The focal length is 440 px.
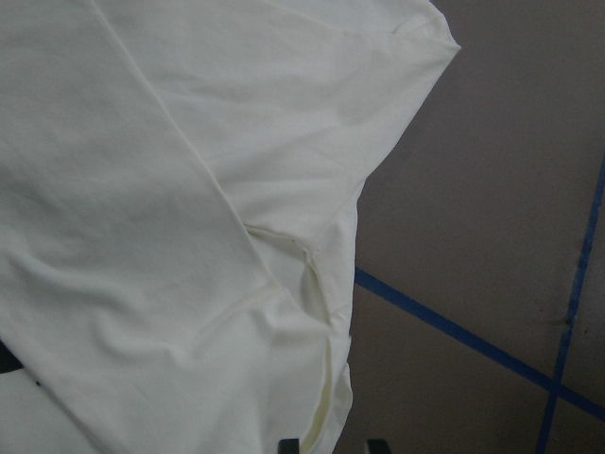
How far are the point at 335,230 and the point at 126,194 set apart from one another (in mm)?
122

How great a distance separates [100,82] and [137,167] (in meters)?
0.051

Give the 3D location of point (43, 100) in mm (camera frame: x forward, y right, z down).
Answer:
(226, -134, -67)

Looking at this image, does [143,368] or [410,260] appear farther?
[410,260]

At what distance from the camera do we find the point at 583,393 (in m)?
0.363

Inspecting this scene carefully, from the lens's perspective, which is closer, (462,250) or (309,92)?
(309,92)

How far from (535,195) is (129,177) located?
32.2cm

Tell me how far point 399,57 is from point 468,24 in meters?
0.096

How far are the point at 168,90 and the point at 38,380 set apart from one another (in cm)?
16.5

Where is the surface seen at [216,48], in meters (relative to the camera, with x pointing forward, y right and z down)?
(0.268, -0.052, -0.110)

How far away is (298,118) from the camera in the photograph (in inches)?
11.16

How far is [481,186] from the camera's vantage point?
1.146ft

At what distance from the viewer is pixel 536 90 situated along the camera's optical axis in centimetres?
39.3

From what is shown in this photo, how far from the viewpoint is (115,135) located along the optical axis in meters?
0.235

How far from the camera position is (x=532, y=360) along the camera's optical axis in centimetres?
34.6

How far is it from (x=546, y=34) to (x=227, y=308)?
15.41 inches

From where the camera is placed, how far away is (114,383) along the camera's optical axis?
0.715 ft

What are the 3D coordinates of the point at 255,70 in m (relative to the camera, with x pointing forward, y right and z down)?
(0.276, -0.030, -0.100)

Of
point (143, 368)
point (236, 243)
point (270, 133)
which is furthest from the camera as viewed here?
point (270, 133)

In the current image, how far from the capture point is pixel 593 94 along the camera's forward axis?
1.396 feet

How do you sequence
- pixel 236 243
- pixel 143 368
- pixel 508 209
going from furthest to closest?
pixel 508 209, pixel 236 243, pixel 143 368

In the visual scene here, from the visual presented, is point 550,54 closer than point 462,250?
No

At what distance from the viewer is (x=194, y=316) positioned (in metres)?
0.238
